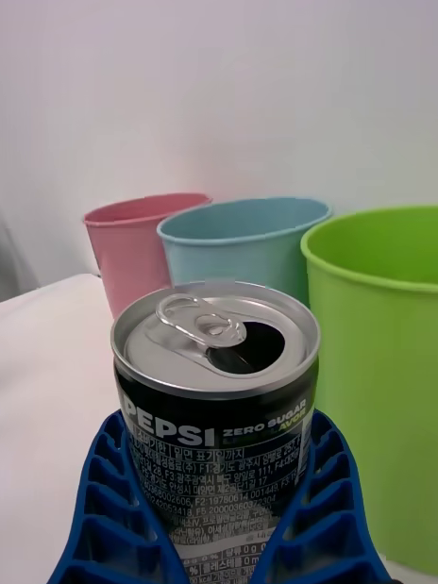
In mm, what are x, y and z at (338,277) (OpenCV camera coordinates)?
(65, -8, 203)

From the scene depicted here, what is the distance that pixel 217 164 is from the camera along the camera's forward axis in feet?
1.565

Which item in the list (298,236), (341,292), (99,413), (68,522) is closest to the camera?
(341,292)

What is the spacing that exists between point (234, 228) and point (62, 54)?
499 mm

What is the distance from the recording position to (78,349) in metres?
0.612

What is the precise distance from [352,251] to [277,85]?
196 millimetres

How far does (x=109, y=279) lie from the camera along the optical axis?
44.7cm

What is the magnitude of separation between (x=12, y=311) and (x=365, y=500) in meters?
0.784

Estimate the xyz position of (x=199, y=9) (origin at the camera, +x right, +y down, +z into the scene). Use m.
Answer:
(-0.021, -0.312, 0.405)

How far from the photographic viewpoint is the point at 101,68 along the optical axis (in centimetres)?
57.8

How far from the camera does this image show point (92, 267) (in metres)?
0.936

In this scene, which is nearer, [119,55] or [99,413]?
[99,413]

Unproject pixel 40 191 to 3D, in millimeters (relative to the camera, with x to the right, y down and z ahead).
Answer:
(-478, -270, 981)

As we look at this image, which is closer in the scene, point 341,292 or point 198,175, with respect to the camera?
point 341,292

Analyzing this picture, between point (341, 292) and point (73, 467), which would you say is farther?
point (73, 467)

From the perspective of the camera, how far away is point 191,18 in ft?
1.366

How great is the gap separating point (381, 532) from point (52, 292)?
82.4cm

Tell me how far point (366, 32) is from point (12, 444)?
0.546 m

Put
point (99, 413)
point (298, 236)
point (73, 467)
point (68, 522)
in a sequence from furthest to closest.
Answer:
point (99, 413) → point (73, 467) → point (68, 522) → point (298, 236)

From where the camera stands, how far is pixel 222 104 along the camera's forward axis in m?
0.433

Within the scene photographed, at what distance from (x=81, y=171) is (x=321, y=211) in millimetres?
585

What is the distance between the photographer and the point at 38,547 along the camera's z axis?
12.18 inches

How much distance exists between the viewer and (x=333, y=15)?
0.311 metres
